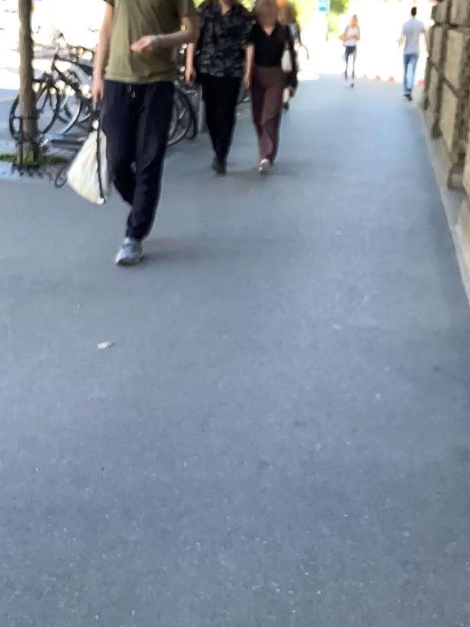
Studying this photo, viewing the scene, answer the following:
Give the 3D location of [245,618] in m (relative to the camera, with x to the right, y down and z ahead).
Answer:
(0.03, 0.71, 2.40)

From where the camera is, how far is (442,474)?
316 cm

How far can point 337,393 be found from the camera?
3.81 meters

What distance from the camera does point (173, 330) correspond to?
454 cm

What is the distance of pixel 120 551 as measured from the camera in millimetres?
2675

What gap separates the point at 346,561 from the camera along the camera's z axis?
2661mm

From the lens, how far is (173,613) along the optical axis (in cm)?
241

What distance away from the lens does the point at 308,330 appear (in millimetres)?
4559

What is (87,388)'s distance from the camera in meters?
3.82

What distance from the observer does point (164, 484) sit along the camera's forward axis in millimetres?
3059
